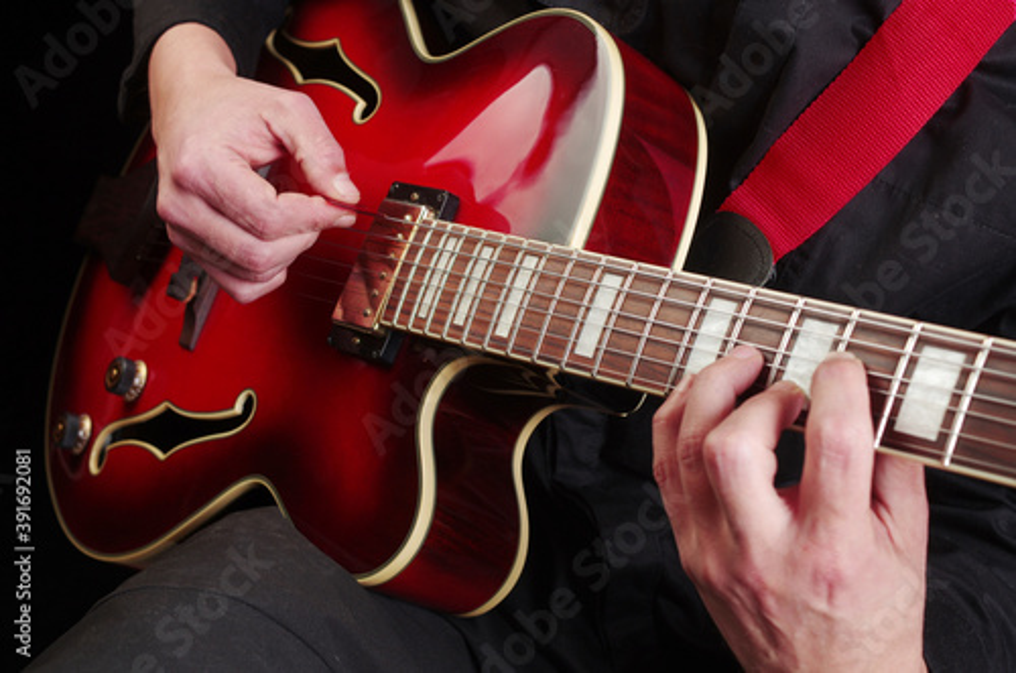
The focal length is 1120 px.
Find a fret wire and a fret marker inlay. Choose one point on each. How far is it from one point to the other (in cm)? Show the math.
Fret wire: at (966, 401), depth ≈ 40.7 cm
Fret marker inlay: at (929, 393), depth ≈ 41.4 cm
Offset across the image ≈ 1.1 cm
Depth offset = 41.4 - 40.7 = 0.7 cm
Total distance = √(offset across the image² + depth offset²) = √(1.1² + 0.7²) = 1.3 cm
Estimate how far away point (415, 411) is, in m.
0.57
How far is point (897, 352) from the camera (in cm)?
42.0
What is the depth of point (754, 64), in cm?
60.7
